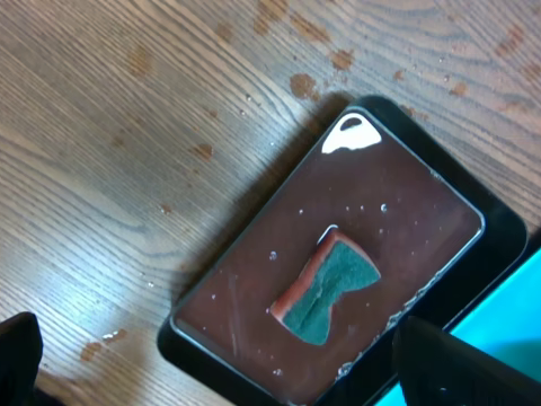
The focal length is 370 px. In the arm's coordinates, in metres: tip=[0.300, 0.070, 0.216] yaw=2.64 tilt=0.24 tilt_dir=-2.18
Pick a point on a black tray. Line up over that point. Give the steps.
Black tray: pixel (494, 252)
Where the gripper would land: (211, 186)
Error right in the image ≈ 0.237 m
Error up in the image ≈ -0.050 m
Image right, in the arm's axes = (cos(yaw), sin(yaw)) = (cos(2.64), sin(2.64)) = (-0.877, 0.481)
Image up, in the arm's axes = (-sin(yaw), cos(yaw)) = (-0.481, -0.877)
Move = error right × image right + error up × image up = 0.237 × (-0.877, 0.481) + (-0.050) × (-0.481, -0.877) = (-0.184, 0.158) m
New position = tip + move = (0.300, 0.070) + (-0.184, 0.158) = (0.116, 0.228) m
Length of the move = √((-0.184)² + 0.158²) = 0.243 m
Lined up to begin with (within 0.02 m)? 0.243 ≥ 0.02, so no
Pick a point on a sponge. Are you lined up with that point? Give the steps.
Sponge: pixel (338, 272)
Where the gripper would land: (211, 186)
Error right in the image ≈ 0.106 m
Error up in the image ≈ -0.068 m
Image right, in the arm's axes = (cos(yaw), sin(yaw)) = (cos(2.64), sin(2.64)) = (-0.877, 0.481)
Image up, in the arm's axes = (-sin(yaw), cos(yaw)) = (-0.481, -0.877)
Move = error right × image right + error up × image up = 0.106 × (-0.877, 0.481) + (-0.068) × (-0.481, -0.877) = (-0.060, 0.111) m
New position = tip + move = (0.300, 0.070) + (-0.060, 0.111) = (0.240, 0.181) m
Length of the move = √((-0.060)² + 0.111²) = 0.126 m
Lined up (within 0.02 m)? 0.126 ≥ 0.02, so no
